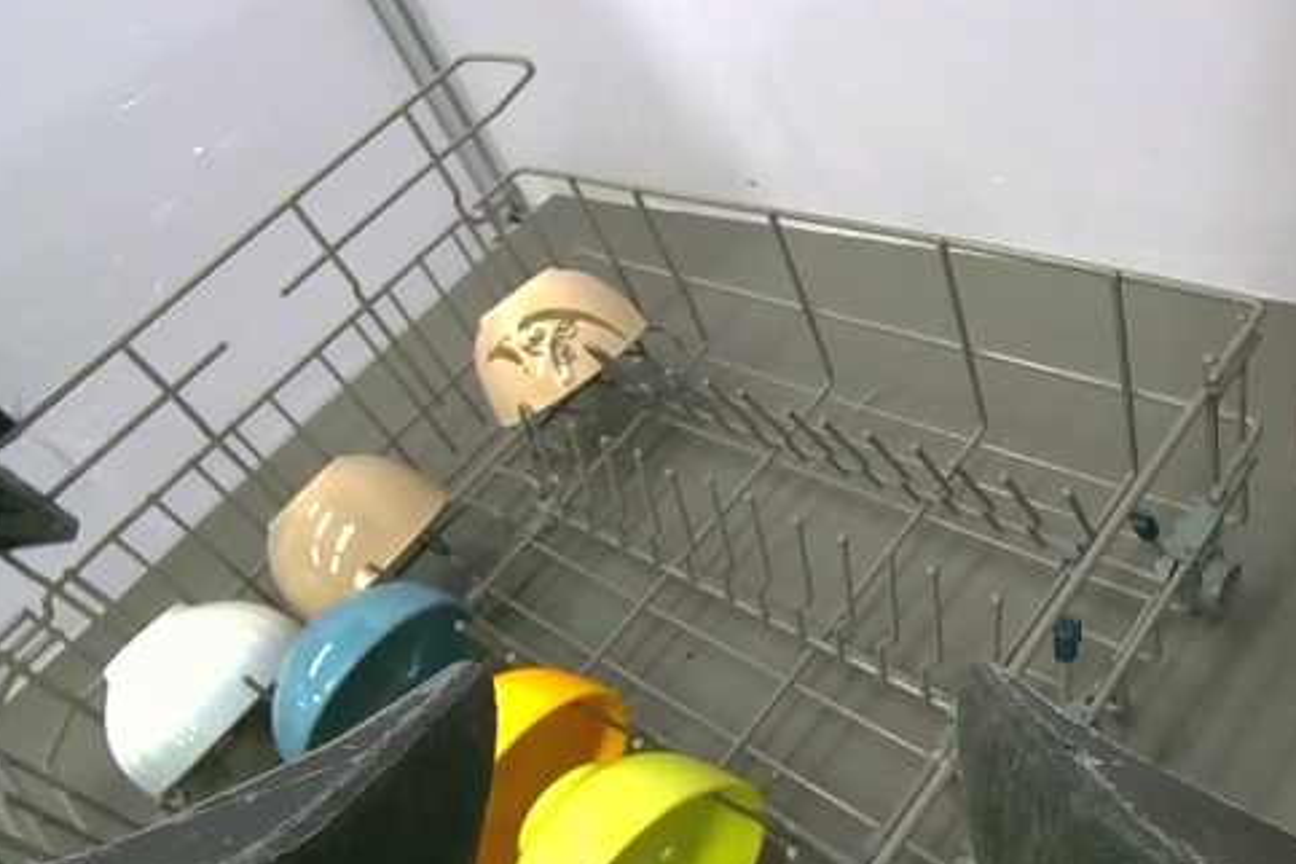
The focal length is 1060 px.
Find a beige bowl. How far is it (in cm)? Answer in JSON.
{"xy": [546, 326], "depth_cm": 62.6}
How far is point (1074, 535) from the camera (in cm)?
55.4
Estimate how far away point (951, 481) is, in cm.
60.6
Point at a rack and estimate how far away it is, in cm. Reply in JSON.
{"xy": [886, 460], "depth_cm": 59.5}
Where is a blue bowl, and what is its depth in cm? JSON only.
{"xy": [379, 642], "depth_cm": 49.8}
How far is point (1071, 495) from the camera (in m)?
0.559
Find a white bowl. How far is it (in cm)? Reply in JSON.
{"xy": [181, 682], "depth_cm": 53.6}
